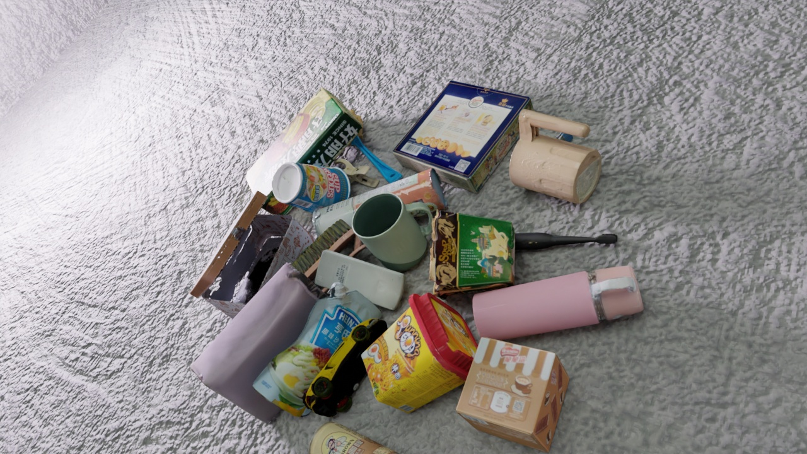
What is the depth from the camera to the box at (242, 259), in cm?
96.7
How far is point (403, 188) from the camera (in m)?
0.914
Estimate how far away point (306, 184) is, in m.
0.955
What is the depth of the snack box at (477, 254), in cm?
78.3
